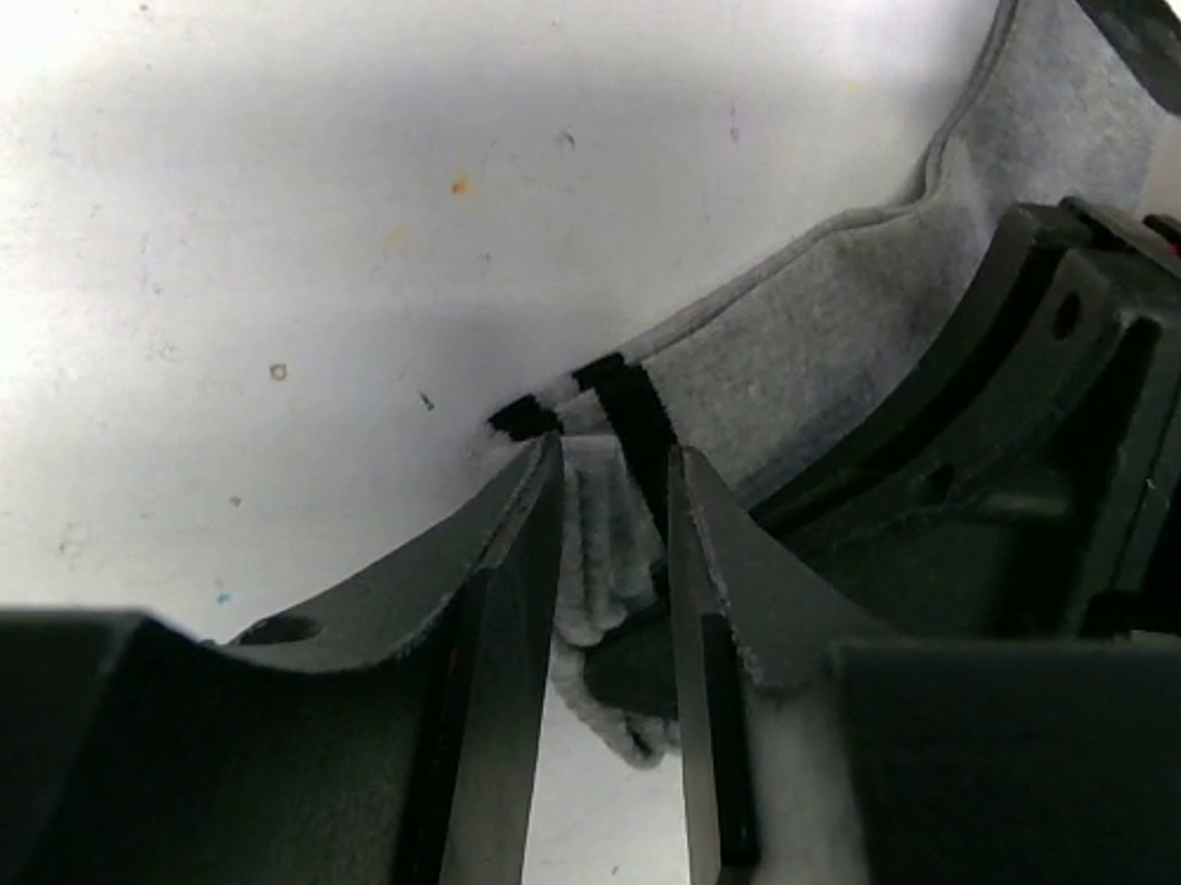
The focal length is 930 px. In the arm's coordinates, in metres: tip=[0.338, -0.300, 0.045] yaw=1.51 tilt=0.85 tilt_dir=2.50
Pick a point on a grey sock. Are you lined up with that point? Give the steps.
Grey sock: pixel (773, 364)
Going straight down, the gripper lands at: (533, 417)
Offset right in the picture ≈ 0.052 m
Offset up in the picture ≈ 0.006 m
Picture right, in the arm's axes = (cos(yaw), sin(yaw)) = (cos(1.51), sin(1.51)) = (0.061, 0.998)
Picture up, in the arm's axes = (-sin(yaw), cos(yaw)) = (-0.998, 0.061)
Move = offset right × picture right + offset up × picture up = 0.052 × (0.061, 0.998) + 0.006 × (-0.998, 0.061) = (-0.003, 0.052) m
New position = tip + move = (0.338, -0.300) + (-0.003, 0.052) = (0.335, -0.248) m
Distance to move = √((-0.003)² + 0.052²) = 0.052 m
Lined up (within 0.02 m)? 0.052 ≥ 0.02, so no
